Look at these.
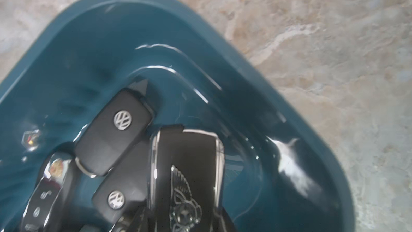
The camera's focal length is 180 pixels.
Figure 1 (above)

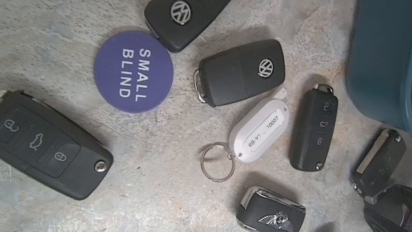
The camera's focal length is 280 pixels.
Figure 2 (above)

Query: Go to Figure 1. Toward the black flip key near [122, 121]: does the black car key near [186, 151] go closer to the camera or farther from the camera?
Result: Farther.
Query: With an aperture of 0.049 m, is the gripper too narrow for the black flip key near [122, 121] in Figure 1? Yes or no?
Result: No.
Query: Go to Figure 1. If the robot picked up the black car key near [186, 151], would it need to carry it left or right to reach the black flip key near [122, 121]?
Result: Left.
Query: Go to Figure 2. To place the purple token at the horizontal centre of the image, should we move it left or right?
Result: Right.
